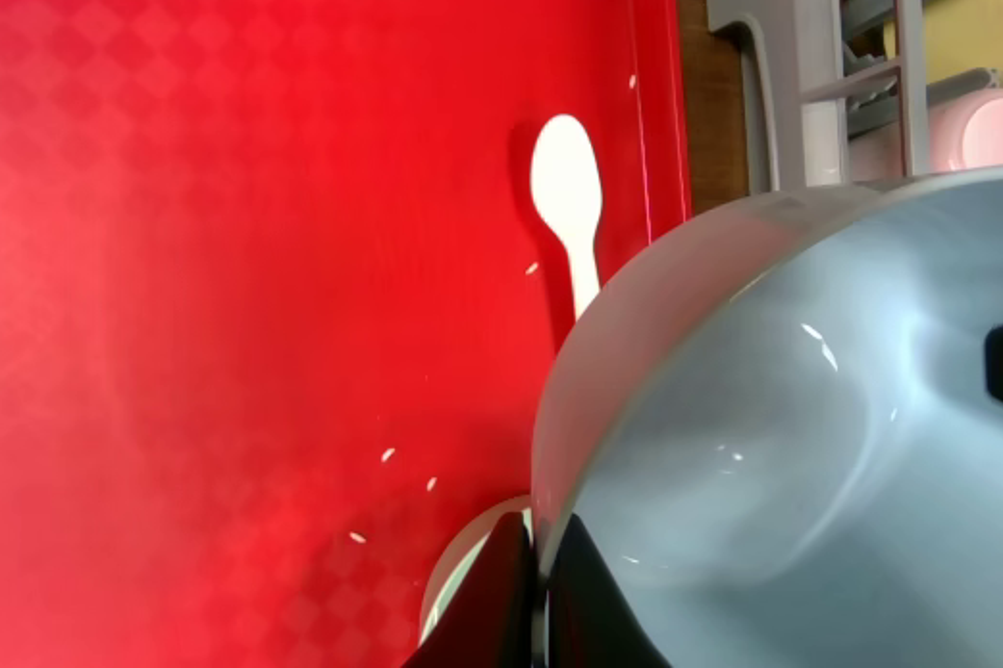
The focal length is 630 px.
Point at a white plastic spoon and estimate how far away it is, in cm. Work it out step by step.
Pixel: (565, 158)
Opposite edges: (544, 220), (599, 211)
Size in pixels = sqrt((599 - 544)**2 + (220 - 211)**2) = 56 px
True size ~ 2.5 cm
Distance from the camera = focal length * true size / size in pixels = 630 * 2.5 / 56 = 28.1 cm
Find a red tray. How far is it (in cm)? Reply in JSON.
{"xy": [251, 299], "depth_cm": 23.2}
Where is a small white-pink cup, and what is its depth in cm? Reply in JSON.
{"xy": [996, 128], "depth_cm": 23.8}
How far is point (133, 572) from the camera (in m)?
0.218
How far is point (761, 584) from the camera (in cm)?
14.7
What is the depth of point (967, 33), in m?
0.281
